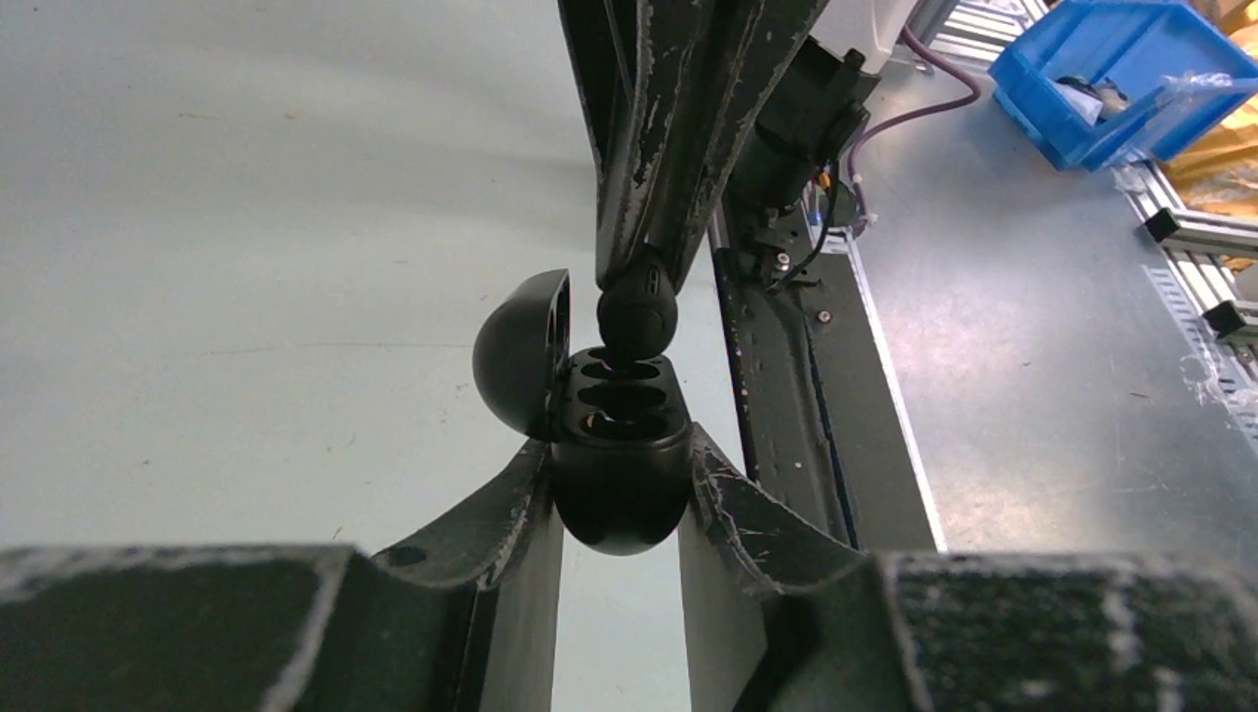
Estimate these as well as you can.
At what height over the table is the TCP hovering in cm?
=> The tips are 23 cm up.
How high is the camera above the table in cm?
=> The camera is at 37 cm.
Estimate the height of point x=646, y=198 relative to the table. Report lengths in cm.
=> It's 28 cm up.
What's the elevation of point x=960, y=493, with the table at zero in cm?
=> Its height is 0 cm.
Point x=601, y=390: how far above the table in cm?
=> Its height is 26 cm.
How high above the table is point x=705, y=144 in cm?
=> It's 29 cm up.
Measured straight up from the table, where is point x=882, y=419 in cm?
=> It's 0 cm up.
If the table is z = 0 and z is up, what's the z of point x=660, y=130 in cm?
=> Its height is 29 cm.
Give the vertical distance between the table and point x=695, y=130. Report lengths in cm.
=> It's 29 cm up.
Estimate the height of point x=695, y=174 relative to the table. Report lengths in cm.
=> It's 29 cm up.
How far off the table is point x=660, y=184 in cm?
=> Its height is 28 cm.
